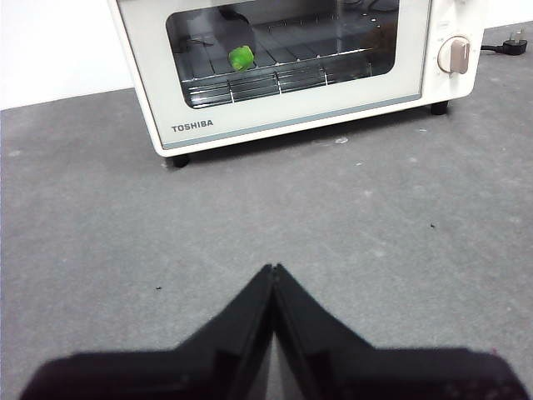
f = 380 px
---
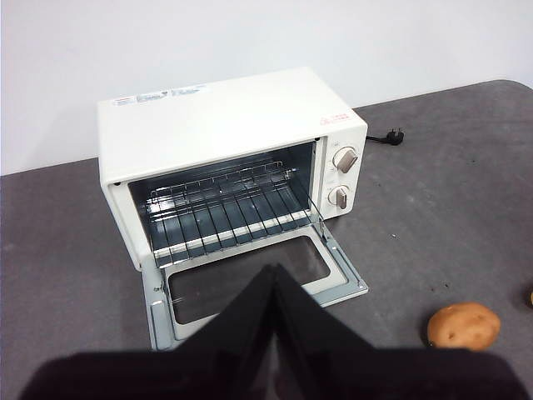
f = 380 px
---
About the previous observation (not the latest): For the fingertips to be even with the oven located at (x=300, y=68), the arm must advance 0.31m.
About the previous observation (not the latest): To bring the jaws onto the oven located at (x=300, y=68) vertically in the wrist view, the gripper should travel 0.06m up.
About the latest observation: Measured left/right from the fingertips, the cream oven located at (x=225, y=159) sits 0.06m to the left.
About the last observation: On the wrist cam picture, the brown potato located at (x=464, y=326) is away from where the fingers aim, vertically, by 0.24m down.
